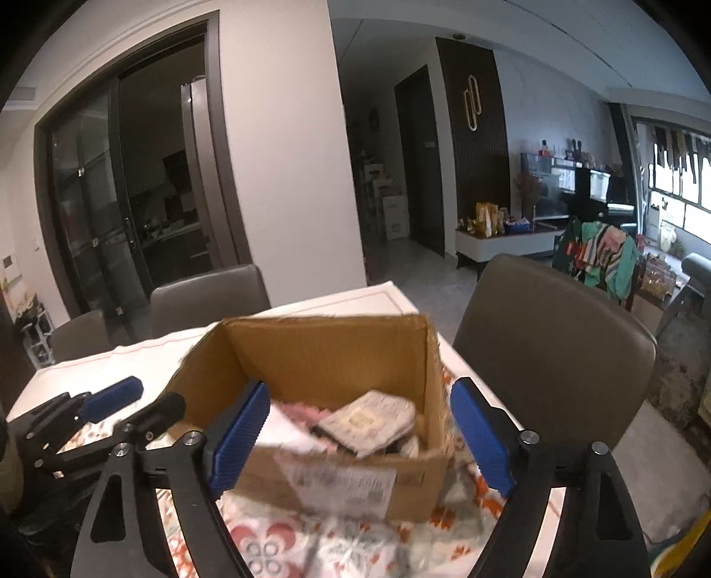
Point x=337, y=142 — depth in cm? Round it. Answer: 118
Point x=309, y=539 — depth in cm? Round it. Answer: 19
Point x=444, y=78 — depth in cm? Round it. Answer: 168
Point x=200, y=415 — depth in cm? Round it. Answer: 23
